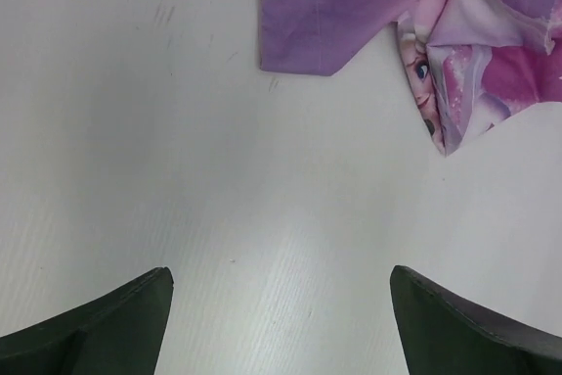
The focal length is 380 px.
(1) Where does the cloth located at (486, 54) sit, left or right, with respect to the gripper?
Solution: right
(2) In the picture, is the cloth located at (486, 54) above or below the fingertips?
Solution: above
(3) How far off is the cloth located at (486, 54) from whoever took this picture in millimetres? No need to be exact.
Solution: 360
